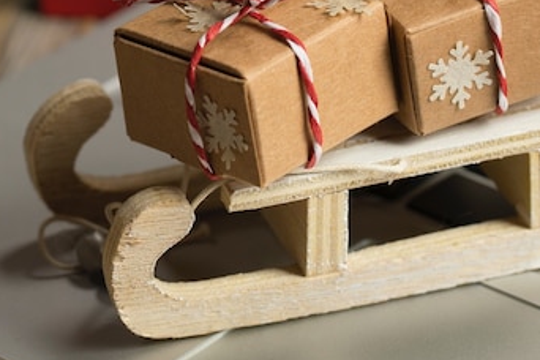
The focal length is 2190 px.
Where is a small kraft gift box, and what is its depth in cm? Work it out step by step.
Pixel: (255, 68)
Opposite edges: (122, 84), (387, 49)
Size in pixels = sqrt((387 - 122)^2 + (84 - 49)^2) = 267 px
Real size: about 4.8 cm
Depth = focal length * real size / size in pixels = 2190 * 4.8 / 267 = 39.4 cm
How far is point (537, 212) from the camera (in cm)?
42.5
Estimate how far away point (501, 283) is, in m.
0.43
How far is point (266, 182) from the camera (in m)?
0.39
